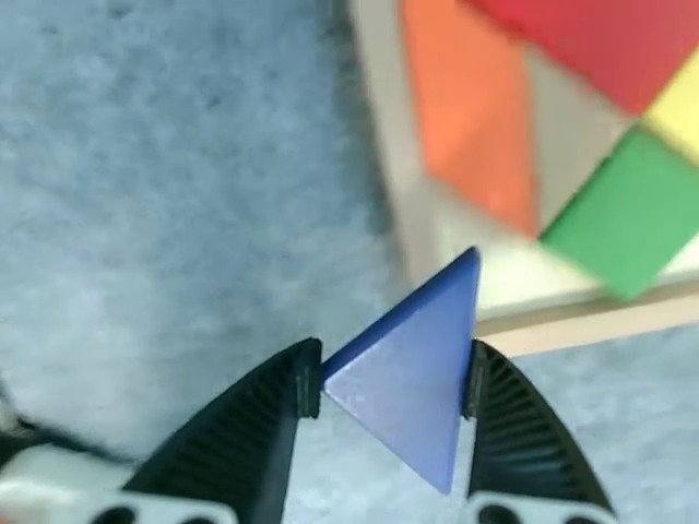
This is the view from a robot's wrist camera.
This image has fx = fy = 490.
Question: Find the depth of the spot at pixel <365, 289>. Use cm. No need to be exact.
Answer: Approx. 15 centimetres

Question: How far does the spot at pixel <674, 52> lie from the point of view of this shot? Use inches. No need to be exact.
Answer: Approx. 4 inches

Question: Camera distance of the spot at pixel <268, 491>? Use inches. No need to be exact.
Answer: Approx. 3 inches

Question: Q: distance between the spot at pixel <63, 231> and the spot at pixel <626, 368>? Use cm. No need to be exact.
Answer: Approx. 18 centimetres

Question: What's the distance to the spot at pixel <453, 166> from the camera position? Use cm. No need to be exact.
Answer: Approx. 12 centimetres

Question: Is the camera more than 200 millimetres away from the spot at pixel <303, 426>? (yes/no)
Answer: No

